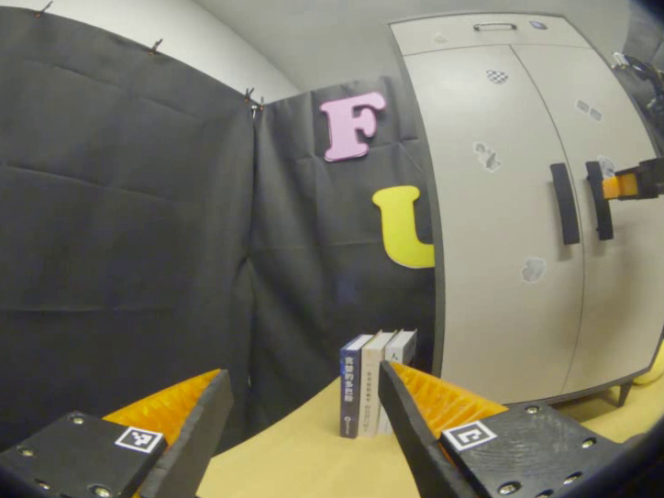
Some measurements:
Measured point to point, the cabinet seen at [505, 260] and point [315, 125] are 1054 millimetres apart.
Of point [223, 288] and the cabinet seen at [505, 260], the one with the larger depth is point [223, 288].
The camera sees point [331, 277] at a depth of 1119 millimetres.
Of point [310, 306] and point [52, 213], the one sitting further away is point [310, 306].
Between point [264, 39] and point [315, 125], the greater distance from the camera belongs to point [264, 39].
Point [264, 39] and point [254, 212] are 1855 millimetres apart.
